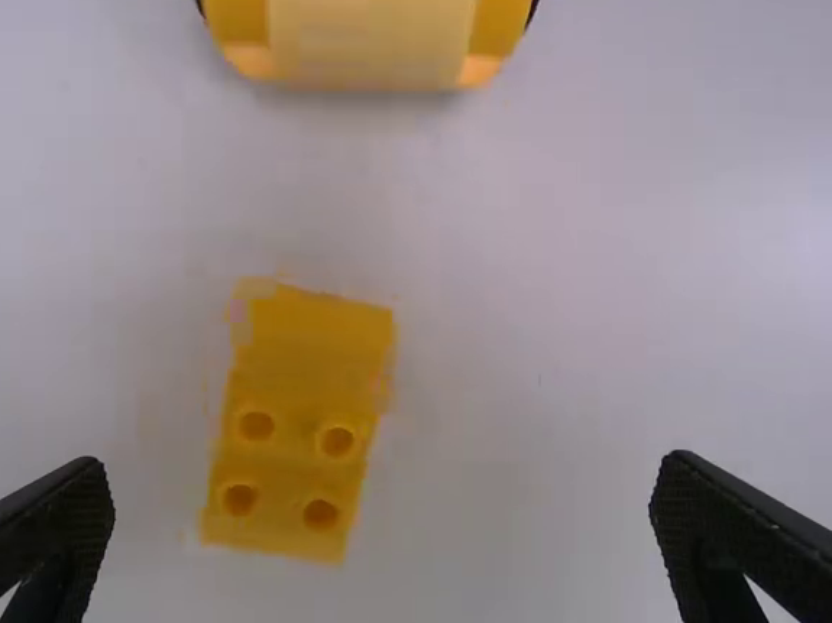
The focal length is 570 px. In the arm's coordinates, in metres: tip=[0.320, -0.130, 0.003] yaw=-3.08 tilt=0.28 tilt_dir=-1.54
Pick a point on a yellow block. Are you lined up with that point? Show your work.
Yellow block: pixel (297, 419)
Where the gripper would land: (383, 438)
Gap right in the picture ≈ -0.017 m
Gap up in the picture ≈ 0.005 m
Picture right, in the arm's axes = (cos(yaw), sin(yaw)) = (cos(-3.08), sin(-3.08)) = (-0.998, -0.062)
Picture up, in the arm's axes = (-sin(yaw), cos(yaw)) = (0.062, -0.998)
Move = gap right * picture right + gap up * picture up = -0.017 * (-0.998, -0.062) + 0.005 * (0.062, -0.998) = (0.017, -0.004) m
Target = tip + move = (0.320, -0.130) + (0.017, -0.004) = (0.337, -0.134) m
Length of the move = sqrt(0.017^2 + (-0.004)^2) = 0.017 m
Lined up (within 0.02 m)? 0.017 < 0.02, so yes
